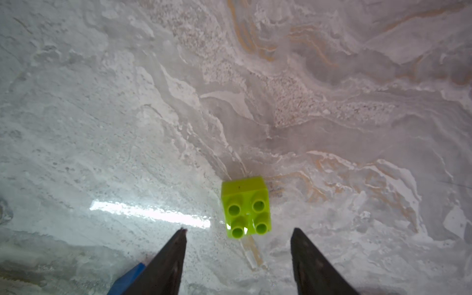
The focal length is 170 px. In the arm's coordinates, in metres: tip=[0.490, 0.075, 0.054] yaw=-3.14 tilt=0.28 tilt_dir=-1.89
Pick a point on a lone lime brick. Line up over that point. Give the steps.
Lone lime brick: at (245, 204)
Going straight down, the gripper lands at: (235, 221)
Offset right in the image ≈ 0.007 m
Offset up in the image ≈ 0.010 m
Image right, in the arm's axes = (cos(yaw), sin(yaw)) = (cos(-3.14), sin(-3.14)) = (-1.000, -0.002)
Image up, in the arm's axes = (-sin(yaw), cos(yaw)) = (0.002, -1.000)
Move = offset right × image right + offset up × image up = 0.007 × (-1.000, -0.002) + 0.010 × (0.002, -1.000) = (-0.007, -0.010) m
New position = tip + move = (0.490, 0.075) + (-0.007, -0.010) = (0.483, 0.065) m
Distance to move = √((-0.007)² + (-0.010)²) = 0.012 m
Lined up before the move (within 0.02 m)? 0.012 < 0.02, so yes
